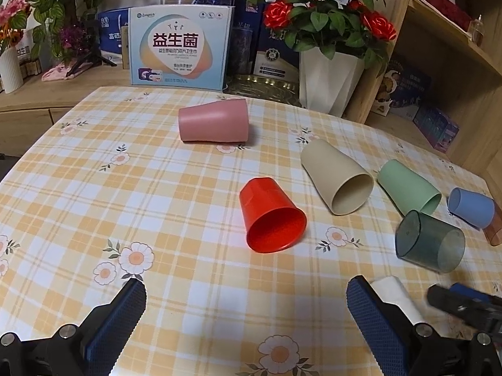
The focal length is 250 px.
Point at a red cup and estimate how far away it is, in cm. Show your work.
Position in the image: (274, 222)
Edges: (268, 177), (279, 250)
Size in pixels = sqrt((279 - 268)^2 + (250 - 177)^2) = 74 px
True size: about 8.3 cm
Depth = focal length * true size / size in pixels = 250 * 8.3 / 74 = 28.0 cm
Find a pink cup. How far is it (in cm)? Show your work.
Position in the image: (220, 121)
Edges: (178, 123), (248, 120)
Size in pixels = sqrt((248 - 178)^2 + (123 - 120)^2) = 70 px
True size: about 10.5 cm
Depth = focal length * true size / size in pixels = 250 * 10.5 / 70 = 37.5 cm
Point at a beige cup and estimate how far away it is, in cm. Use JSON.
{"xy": [342, 182], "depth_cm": 28.3}
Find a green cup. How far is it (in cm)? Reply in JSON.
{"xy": [407, 189], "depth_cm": 32.3}
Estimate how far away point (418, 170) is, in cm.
47.0
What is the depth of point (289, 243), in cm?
27.4
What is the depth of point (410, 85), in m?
0.664
